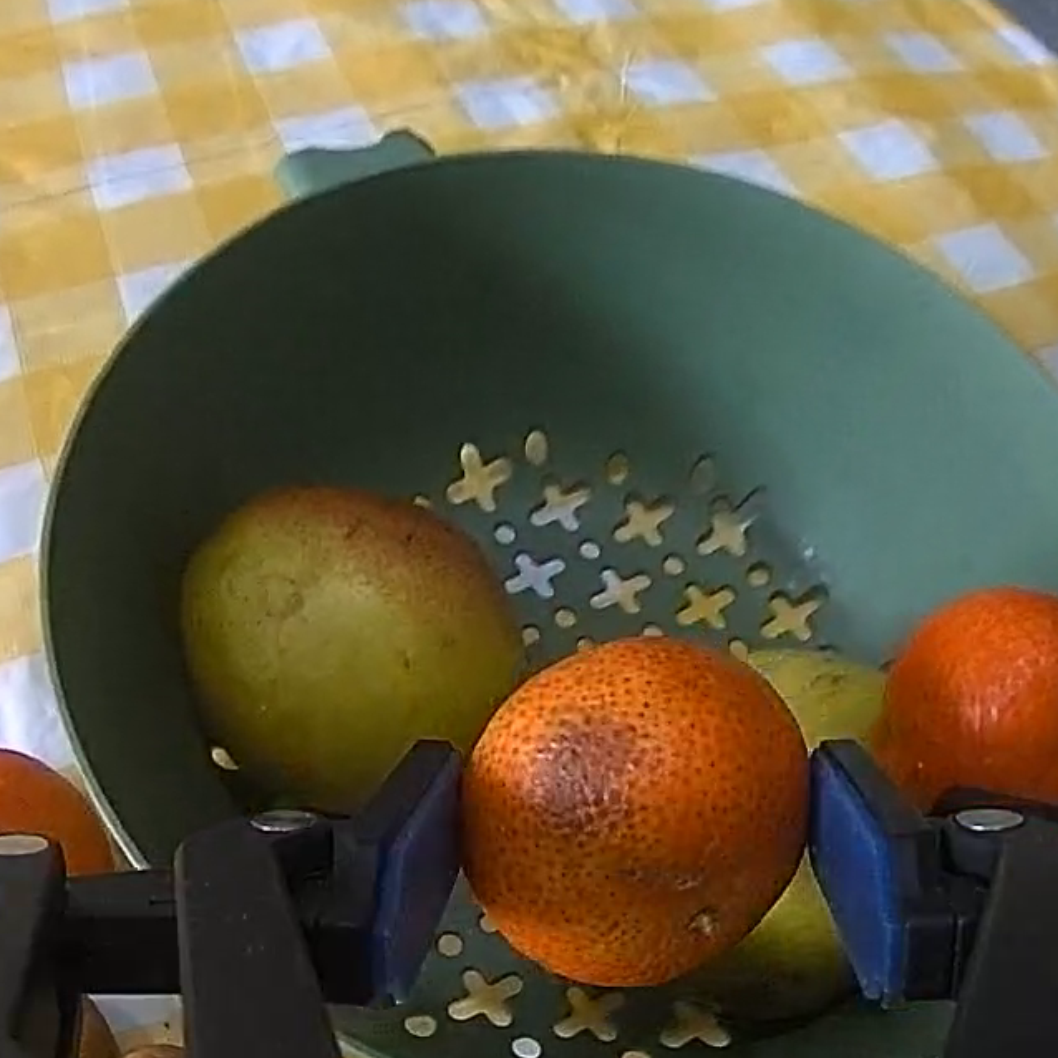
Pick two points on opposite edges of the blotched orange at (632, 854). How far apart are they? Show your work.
Real span ~ 4.1 cm
Edge pixels: (625, 988), (646, 636)
Span in the image = sqrt((646 - 625)**2 + (988 - 636)**2) = 353 px
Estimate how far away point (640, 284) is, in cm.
28.0
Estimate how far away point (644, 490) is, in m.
0.304
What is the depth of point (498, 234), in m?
0.264
